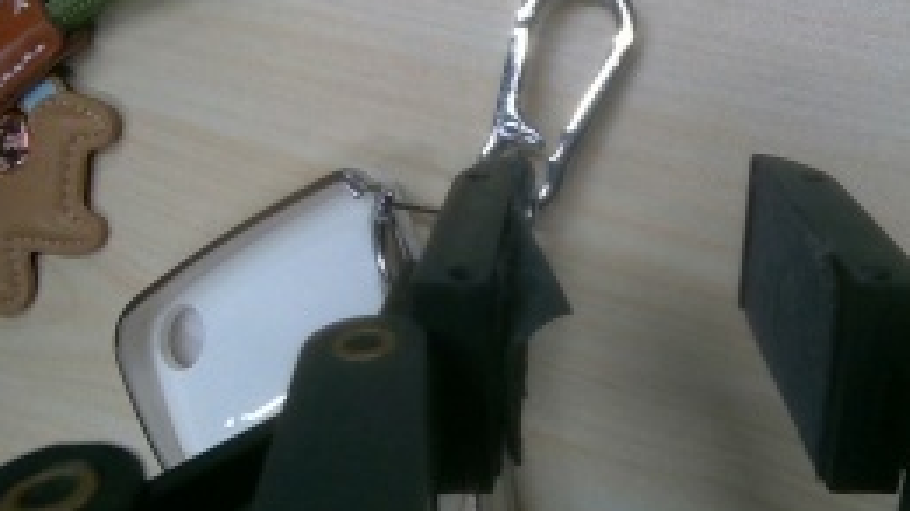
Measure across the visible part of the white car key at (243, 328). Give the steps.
Real span ≈ 7.2 cm
Endpoints: (134, 402), (425, 208)
Apparent span = sqrt((425 - 134)^2 + (402 - 208)^2) = 350 px
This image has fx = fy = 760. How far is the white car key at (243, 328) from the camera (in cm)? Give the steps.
Depth = focal length * real span / apparent span = 760 * 7.2 / 350 = 15.6 cm
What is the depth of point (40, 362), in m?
0.181
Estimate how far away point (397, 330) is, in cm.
7.2
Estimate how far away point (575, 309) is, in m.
0.145
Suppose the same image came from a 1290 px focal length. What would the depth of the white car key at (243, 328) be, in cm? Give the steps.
Depth = focal length * real span / apparent span = 1290 * 7.2 / 350 = 26.5 cm
